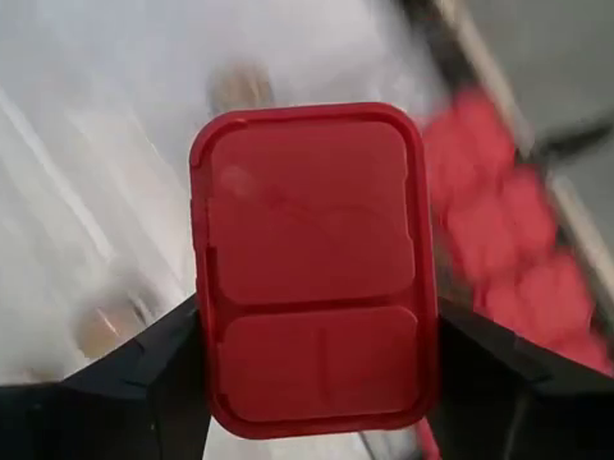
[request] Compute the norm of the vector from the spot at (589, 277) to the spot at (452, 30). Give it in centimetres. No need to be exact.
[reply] 22 cm.
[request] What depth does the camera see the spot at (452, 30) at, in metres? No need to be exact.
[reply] 0.33 m.
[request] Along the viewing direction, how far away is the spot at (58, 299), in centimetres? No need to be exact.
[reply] 28 cm.
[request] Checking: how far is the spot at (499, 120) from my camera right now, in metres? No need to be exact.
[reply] 0.25 m.
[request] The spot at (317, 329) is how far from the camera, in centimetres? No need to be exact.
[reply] 8 cm.
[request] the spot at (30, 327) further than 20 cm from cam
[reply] Yes.
